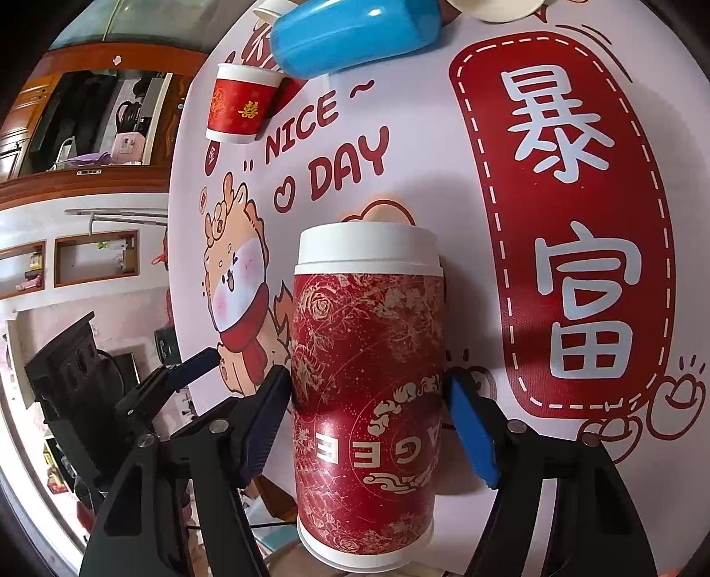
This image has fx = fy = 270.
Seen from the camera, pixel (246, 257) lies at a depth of 25.7 centimeters.
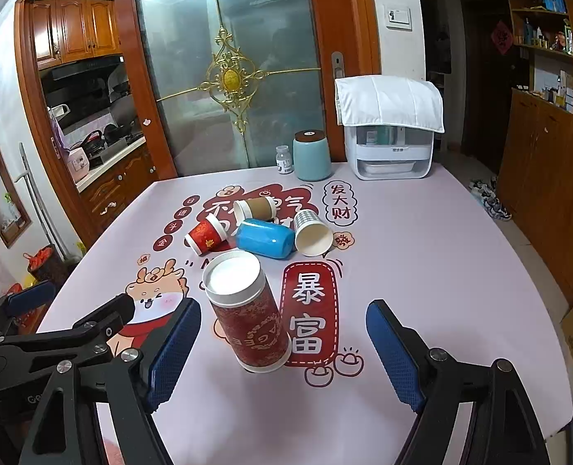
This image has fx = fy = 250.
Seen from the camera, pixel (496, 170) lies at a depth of 209.2 centimeters.
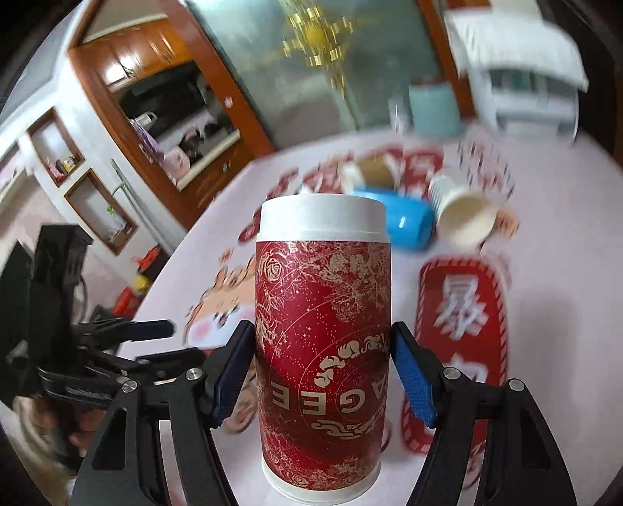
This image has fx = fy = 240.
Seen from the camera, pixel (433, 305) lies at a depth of 21.9 centimeters.
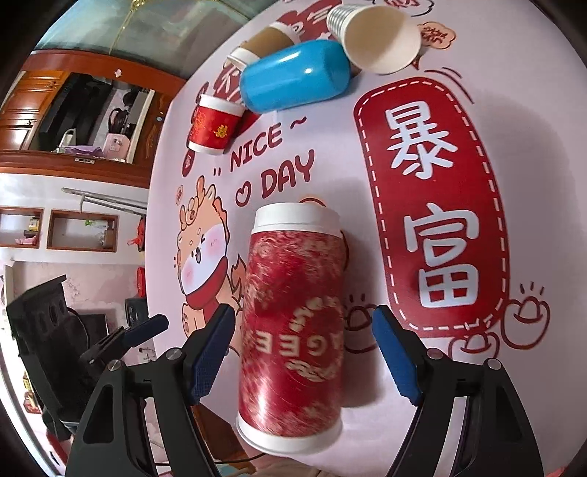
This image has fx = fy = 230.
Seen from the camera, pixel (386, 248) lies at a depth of 16.0 centimeters.
